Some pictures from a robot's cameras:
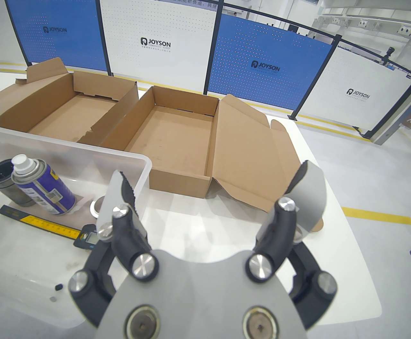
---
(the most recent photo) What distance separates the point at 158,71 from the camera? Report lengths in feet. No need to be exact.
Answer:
7
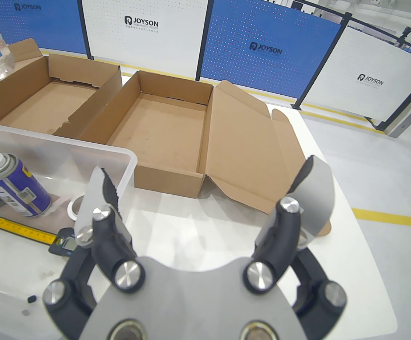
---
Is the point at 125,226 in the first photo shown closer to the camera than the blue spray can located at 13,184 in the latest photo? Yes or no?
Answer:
yes
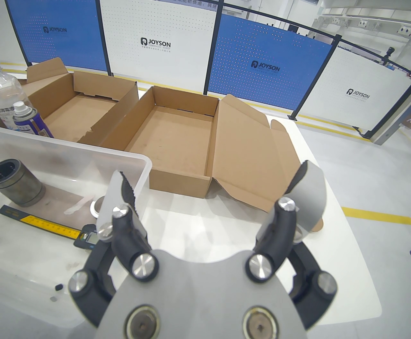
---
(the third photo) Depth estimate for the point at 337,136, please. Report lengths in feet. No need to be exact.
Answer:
7
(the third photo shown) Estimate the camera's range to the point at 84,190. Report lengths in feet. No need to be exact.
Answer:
1
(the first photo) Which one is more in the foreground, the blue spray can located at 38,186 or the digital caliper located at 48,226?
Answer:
blue spray can
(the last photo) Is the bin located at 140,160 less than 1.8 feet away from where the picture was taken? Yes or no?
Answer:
yes
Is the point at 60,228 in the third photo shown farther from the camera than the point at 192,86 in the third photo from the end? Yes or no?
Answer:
no
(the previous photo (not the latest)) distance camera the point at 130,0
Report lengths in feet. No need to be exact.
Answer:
5
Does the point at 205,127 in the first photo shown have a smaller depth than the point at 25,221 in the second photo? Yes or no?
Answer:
no
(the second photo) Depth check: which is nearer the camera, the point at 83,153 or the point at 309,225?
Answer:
point at 309,225
